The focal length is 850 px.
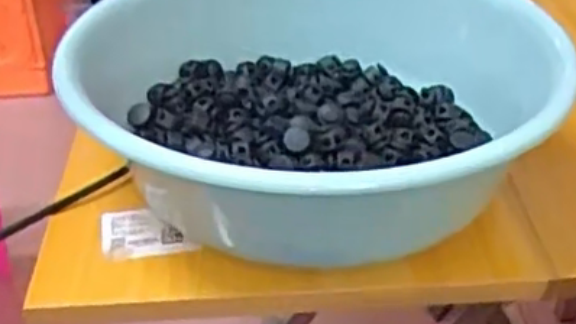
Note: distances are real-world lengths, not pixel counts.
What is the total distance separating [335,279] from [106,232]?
14.7 cm

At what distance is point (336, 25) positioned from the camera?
655 millimetres

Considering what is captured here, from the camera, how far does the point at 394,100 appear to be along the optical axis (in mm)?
571

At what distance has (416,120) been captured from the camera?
0.555 metres

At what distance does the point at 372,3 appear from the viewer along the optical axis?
25.02 inches

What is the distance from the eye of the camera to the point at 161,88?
0.573m

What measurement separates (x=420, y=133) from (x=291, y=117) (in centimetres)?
8.5

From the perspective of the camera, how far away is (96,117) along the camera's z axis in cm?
43.7

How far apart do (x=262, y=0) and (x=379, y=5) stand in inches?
3.50

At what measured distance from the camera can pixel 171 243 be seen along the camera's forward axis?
19.93 inches

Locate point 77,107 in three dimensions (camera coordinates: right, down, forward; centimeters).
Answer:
(-10.8, -2.8, 44.3)

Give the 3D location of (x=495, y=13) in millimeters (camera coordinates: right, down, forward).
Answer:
(151, -107, 612)

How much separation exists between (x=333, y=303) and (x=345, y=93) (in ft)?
0.563

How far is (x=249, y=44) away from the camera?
65.8 centimetres

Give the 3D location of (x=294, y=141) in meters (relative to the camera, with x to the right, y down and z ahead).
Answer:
(0.004, -0.013, 0.523)

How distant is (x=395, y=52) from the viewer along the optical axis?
0.663m

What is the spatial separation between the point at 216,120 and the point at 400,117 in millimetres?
119

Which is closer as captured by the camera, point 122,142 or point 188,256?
point 122,142

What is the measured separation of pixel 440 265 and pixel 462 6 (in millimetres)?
219
